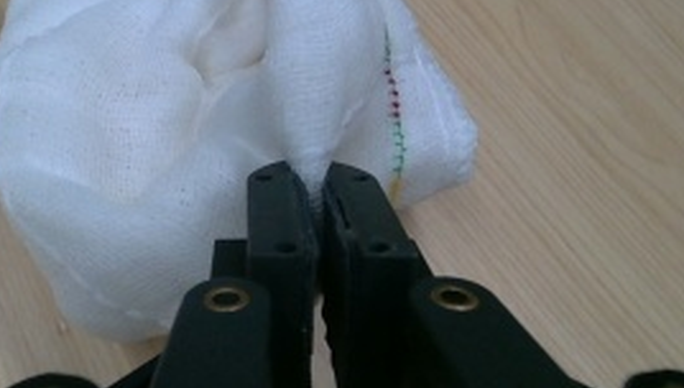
What depth would a depth sensor at the camera report for the surface at 338,197?
Options: 0.096 m | 0.460 m | 0.210 m
0.096 m

distance camera the cloth located at 144,116
Options: 0.115 m | 0.068 m
0.115 m

The surface at 501,126 closer than the surface at 363,208?
Options: No | Yes
No

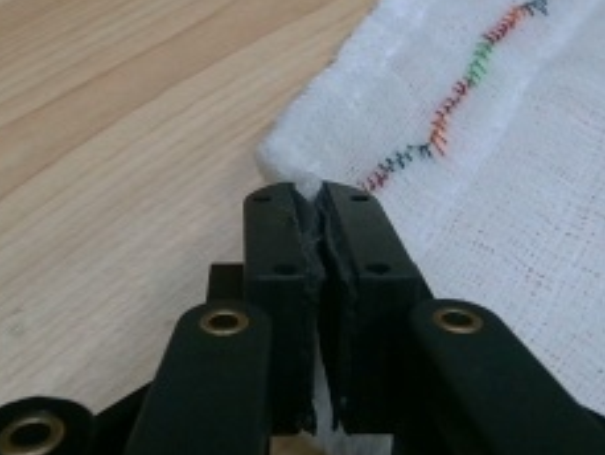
What depth would a depth sensor at the camera report for the surface at 421,252?
Options: 0.047 m | 0.032 m | 0.104 m | 0.070 m
0.104 m

distance camera the surface at 458,292
Options: 0.101 m | 0.066 m
0.101 m

